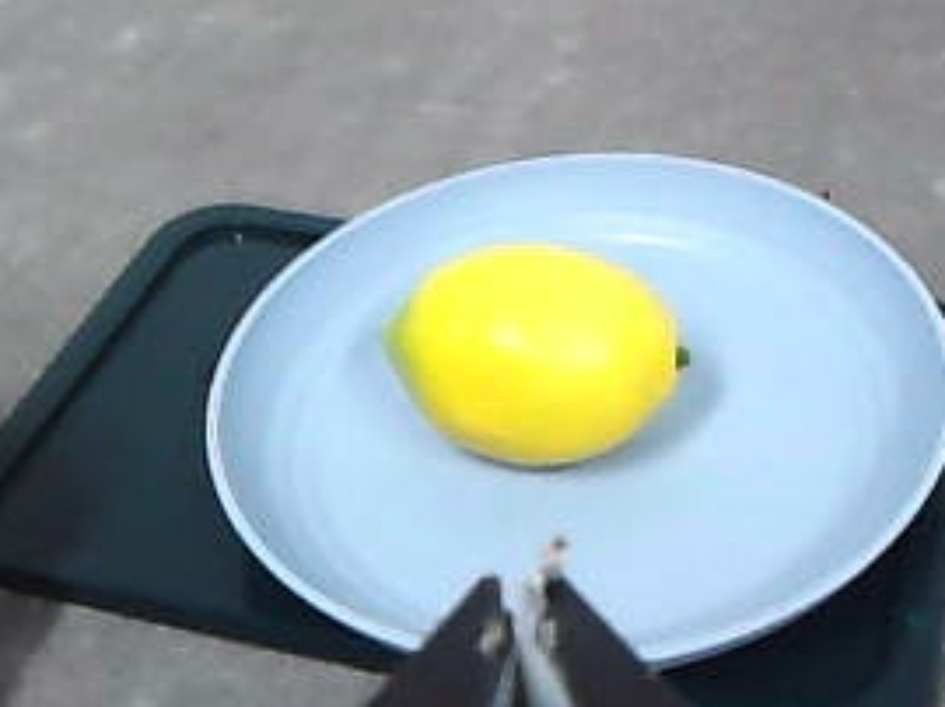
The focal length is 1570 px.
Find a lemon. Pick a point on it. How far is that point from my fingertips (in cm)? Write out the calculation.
Where the fingertips would meet: pixel (534, 692), depth ~ 12.3 cm
Lemon: pixel (537, 351), depth ~ 39.3 cm
Ahead = object depth - fingertip depth = 39.3 - 12.3 = 27.0 cm
Right of the fingertips ~ 0.3 cm
Down from the fingertips ~ -2.0 cm
Distance = sqrt(ahead**2 + right**2 + down**2) = sqrt(27.0**2 + 0.3**2 + (-2.0)**2) = 27.1 cm
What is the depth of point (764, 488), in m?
0.412
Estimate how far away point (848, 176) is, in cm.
53.3
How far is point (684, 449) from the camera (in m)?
0.425
